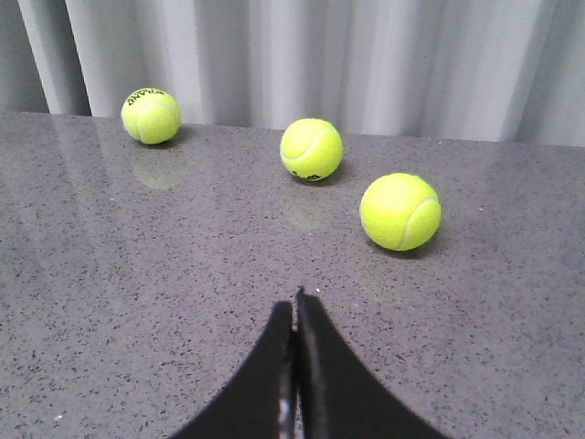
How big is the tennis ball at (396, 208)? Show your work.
Actual span ≈ 6.5 cm
Edge pixels: (372, 183), (427, 239)
Span in pixels = sqrt((427 - 372)^2 + (239 - 183)^2) = 78 px
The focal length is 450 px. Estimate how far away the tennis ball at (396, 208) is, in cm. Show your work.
Depth = focal length * actual span / span in pixels = 450 * 6.5 / 78 = 37.5 cm
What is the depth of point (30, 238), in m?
0.404
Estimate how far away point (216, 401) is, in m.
0.072
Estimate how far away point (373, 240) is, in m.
0.389
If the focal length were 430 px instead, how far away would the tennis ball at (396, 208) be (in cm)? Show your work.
Depth = focal length * actual span / span in pixels = 430 * 6.5 / 78 = 35.8 cm
